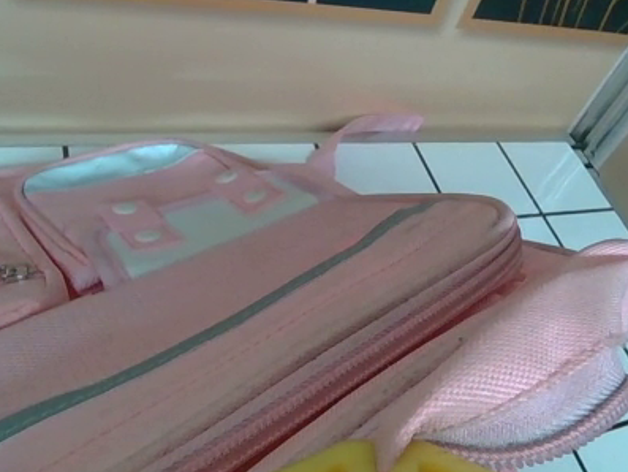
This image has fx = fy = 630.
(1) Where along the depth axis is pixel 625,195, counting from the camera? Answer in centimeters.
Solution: Approximately 68.3 centimeters.
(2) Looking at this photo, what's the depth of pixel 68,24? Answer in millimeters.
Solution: Approximately 440 millimeters.
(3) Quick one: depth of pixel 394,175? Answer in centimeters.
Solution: Approximately 55.1 centimeters.
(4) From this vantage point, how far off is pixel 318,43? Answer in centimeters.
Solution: Approximately 51.2 centimeters.
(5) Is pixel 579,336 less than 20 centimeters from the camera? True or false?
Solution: True.
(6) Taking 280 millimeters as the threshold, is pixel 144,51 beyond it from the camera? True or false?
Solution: True.
